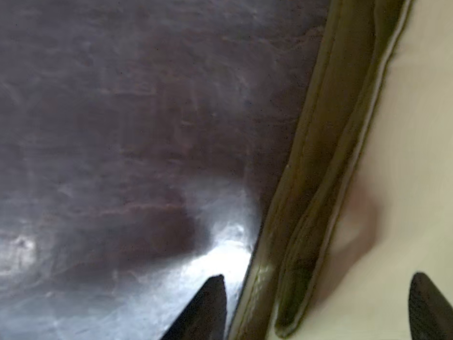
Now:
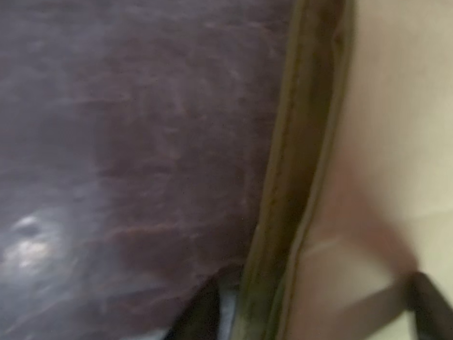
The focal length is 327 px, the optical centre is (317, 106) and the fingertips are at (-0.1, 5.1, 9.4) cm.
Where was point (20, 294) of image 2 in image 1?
[48, 253]
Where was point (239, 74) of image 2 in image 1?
[246, 80]
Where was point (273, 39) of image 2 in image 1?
[276, 53]
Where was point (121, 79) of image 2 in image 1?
[150, 77]
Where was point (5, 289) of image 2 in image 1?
[36, 247]
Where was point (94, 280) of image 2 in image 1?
[110, 248]
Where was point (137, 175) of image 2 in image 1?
[155, 159]
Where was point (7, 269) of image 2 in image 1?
[40, 229]
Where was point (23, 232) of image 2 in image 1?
[56, 199]
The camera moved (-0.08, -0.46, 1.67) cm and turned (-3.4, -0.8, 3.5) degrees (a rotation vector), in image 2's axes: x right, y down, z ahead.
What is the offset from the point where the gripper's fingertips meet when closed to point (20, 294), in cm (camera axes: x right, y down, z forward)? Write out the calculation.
In image 1: (48, 253)
Lens distortion: small
Without the rotation = (48, 253) rotated by (3.4, 0.8, -3.5) degrees = (71, 244)
Shift in x = 71 − 20 = 51 px
Pixels from centre = 71 − 317 = -246 px
Depth = (focal length × move right − pixels from centre × move ahead) / shift = (327 × (-0.08) − (-246) × 1.67) / 51 = (-26.16 − (-410.82)) / 51 = 384.66 / 51 = 7.5 cm
Right of the camera ≈ -6.9 cm
Down from the camera ≈ 4.1 cm
Offset = (right, down, depth) − fingertips = (-6.9, 4.1, 7.5) − (-0.1, 5.1, 9.4) = (-6.8, -1.0, -1.9) cm
Between the fingers? no
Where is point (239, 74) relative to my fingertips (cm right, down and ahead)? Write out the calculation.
In image 1: (246, 80)
Lens distortion: small
Without the rotation = (246, 80) rotated by (3.4, 0.8, -3.5) degrees = (248, 65)
Shift in x = 248 − 239 = 9 px, too small to triangulate
Depth ≈ 8.8 cm
Right of the camera = (x − centre x) × depth / focal length = (239 − 317) × 8.8 / 327 = -2.1 cm
Down from the camera = (y − centre y) × depth / focal length = (74 − 106) × 8.8 / 327 = -0.9 cm
Offset = (right, down, depth) − fingertips = (-2.1, -0.9, 8.8) − (-0.1, 5.1, 9.4) = (-2.0, -6.0, -0.6) cm
Between the fingers? no
